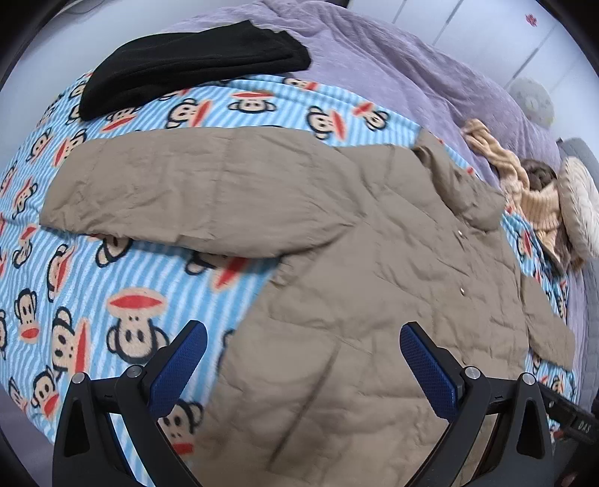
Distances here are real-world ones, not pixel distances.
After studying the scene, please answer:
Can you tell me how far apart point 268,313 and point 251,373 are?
0.057 metres

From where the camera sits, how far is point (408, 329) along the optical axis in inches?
4.02

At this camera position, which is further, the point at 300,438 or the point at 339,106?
the point at 339,106

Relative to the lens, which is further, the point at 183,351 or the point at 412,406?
the point at 412,406

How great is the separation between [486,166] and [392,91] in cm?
34.2

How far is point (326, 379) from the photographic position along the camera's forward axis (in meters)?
0.177

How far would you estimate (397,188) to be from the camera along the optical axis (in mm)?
285

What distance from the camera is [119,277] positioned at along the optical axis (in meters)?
0.187

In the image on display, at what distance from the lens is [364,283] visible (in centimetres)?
22.7

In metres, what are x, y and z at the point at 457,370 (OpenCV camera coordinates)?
(0.059, 0.044, 0.065)

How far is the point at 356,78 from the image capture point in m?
0.428

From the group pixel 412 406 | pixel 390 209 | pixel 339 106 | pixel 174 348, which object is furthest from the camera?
pixel 339 106

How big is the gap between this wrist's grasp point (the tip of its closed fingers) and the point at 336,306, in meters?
0.087

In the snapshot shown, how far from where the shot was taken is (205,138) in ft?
0.776

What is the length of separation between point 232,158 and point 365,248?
0.578ft

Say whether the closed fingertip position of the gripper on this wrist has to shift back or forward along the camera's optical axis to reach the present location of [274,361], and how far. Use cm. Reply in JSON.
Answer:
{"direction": "forward", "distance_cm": 4.4}

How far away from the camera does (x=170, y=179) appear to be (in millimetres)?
213

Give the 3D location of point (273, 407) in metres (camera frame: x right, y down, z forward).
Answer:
(-0.023, 0.124, 0.159)

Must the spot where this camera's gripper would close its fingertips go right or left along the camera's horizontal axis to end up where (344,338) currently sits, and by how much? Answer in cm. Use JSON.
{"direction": "right", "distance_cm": 4.0}

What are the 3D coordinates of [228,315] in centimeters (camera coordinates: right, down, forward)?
(-6.9, 5.5, 20.5)

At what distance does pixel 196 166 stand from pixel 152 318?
0.165 metres

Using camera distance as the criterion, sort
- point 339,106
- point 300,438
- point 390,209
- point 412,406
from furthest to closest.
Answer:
point 339,106
point 390,209
point 412,406
point 300,438

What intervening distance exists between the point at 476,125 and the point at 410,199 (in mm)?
498

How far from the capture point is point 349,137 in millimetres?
332

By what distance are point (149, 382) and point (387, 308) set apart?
21.9cm

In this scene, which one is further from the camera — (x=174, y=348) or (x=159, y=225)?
(x=159, y=225)

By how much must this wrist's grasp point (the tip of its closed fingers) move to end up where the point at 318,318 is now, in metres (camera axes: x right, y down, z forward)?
(0.016, 0.022, 0.072)
